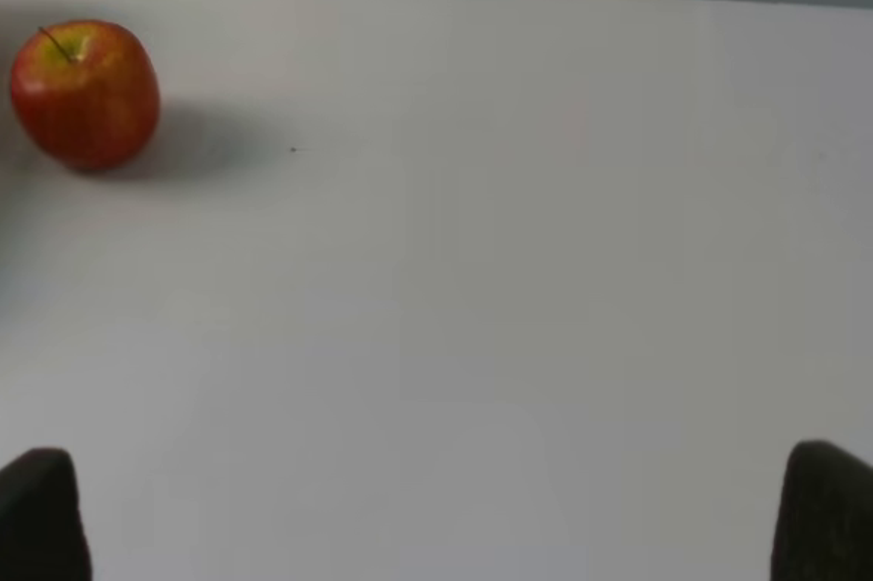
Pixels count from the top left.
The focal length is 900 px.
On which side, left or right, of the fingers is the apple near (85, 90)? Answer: For the apple near (85, 90), it's left.
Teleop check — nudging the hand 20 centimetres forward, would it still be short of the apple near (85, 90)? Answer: yes
